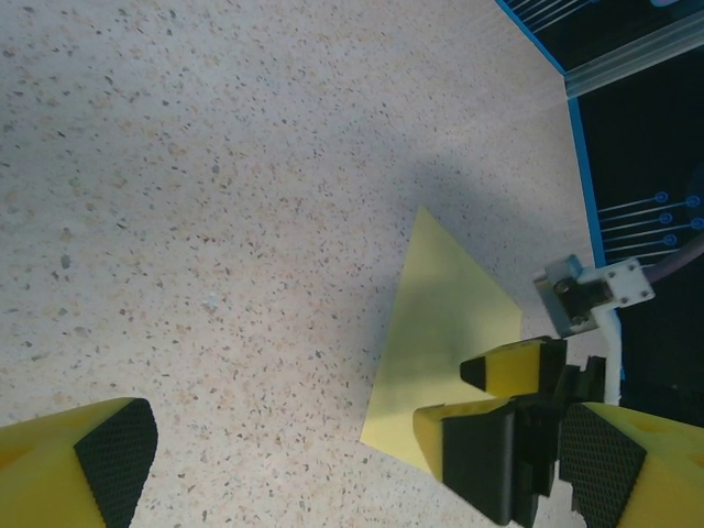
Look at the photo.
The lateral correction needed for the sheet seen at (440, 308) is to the right.
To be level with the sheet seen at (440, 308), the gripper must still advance 9.0in.
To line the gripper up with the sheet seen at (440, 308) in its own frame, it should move 2.6in right and 4.7in down.
